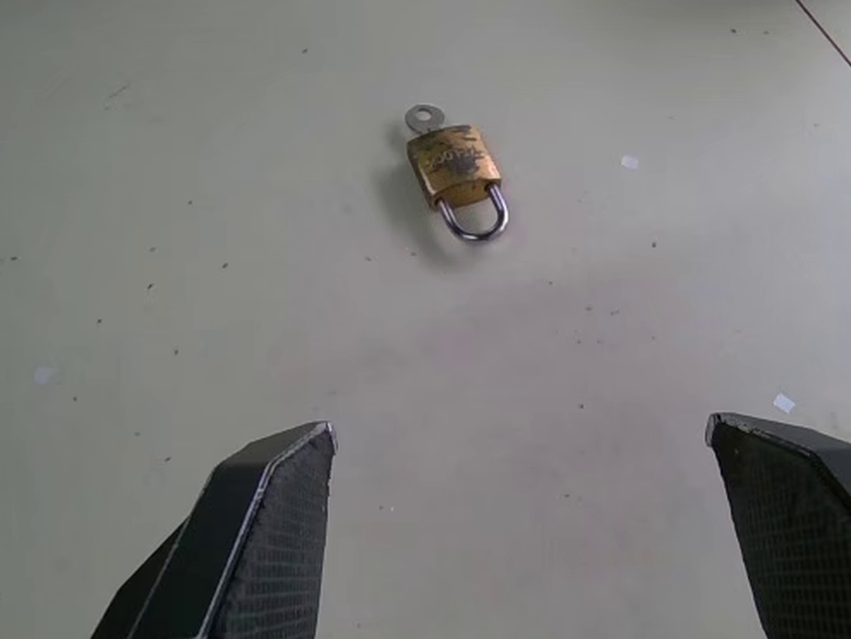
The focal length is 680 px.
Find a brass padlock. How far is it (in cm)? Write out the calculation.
Position in the image: (457, 170)
Edge pixels: (422, 187), (488, 154)
Apparent size = √((488 − 422)² + (187 − 154)²) = 74 px
True size ≈ 2.4 cm
Distance = focal length × true size ÷ apparent size = 680 × 2.4 ÷ 74 = 22.1 cm
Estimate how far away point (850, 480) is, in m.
0.071
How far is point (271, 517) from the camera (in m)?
0.073
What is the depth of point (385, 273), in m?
0.208
